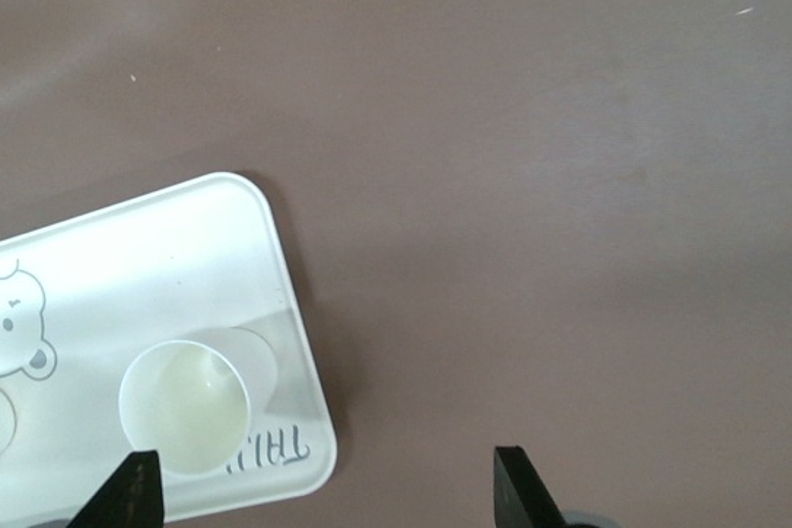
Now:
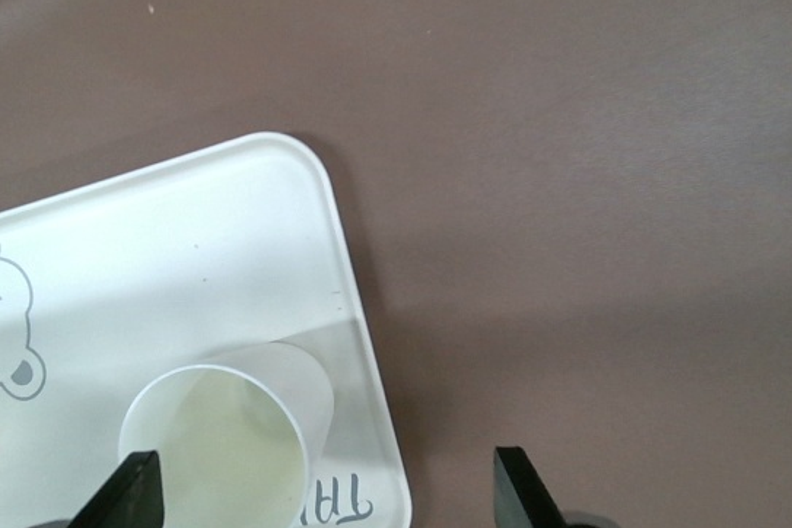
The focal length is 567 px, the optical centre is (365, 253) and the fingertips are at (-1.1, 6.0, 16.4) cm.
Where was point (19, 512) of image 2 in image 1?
[39, 468]
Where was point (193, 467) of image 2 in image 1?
[171, 418]
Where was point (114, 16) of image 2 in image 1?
[105, 84]
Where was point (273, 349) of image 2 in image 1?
[231, 333]
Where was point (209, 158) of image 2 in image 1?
[178, 191]
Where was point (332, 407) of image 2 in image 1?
[275, 375]
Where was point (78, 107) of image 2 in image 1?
[78, 153]
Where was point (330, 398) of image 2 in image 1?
[274, 369]
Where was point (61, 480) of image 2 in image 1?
[72, 441]
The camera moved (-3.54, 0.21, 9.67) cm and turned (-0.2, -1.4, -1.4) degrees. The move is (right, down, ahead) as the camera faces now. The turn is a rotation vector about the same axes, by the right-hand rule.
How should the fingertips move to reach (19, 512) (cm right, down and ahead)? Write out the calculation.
In image 1: (39, 468)
Lens distortion: small
Without the rotation = (39, 468) rotated by (0.2, 1.4, 1.4) degrees = (53, 455)
Disparity in y = 455 - 512 = -57 px
Pixels from centre = 455 - 253 = 202 px
Depth = (focal length × move down - pixels from centre × move ahead) / disparity = (567 × 0.21 - 202 × 9.67) / (-57) = (119.07 - 1953.34) / (-57) = -1834.27 / (-57) = 32.2 cm
Right of the camera ≈ -20.0 cm
Down from the camera ≈ 14.9 cm
Offset = (right, down, depth) - fingertips = (-20.0, 14.9, 32.2) - (-1.1, 6.0, 16.4) = (-18.9, 8.9, 15.8) cm
Is that point where the fingertips would close? no
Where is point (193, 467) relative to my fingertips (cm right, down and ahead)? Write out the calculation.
In image 1: (171, 418)
Lens distortion: small
Without the rotation = (171, 418) rotated by (0.2, 1.4, 1.4) degrees = (183, 410)
Disparity in y = 410 - 467 = -57 px
Pixels from centre = 410 - 253 = 157 px
Depth = (focal length × move down - pixels from centre × move ahead) / disparity = (567 × 0.21 - 157 × 9.67) / (-57) = (119.07 - 1518.19) / (-57) = -1399.12 / (-57) = 24.5 cm
Right of the camera = (x - centre x) × depth / focal length = (193 - 365) × 24.5 / 567 = -7.4 cm
Down from the camera = (y - centre y) × depth / focal length = (467 - 253) × 24.5 / 567 = 9.2 cm
Offset = (right, down, depth) - fingertips = (-7.4, 9.2, 24.5) - (-1.1, 6.0, 16.4) = (-6.3, 3.2, 8.1) cm
Is that point where the fingertips would close? no
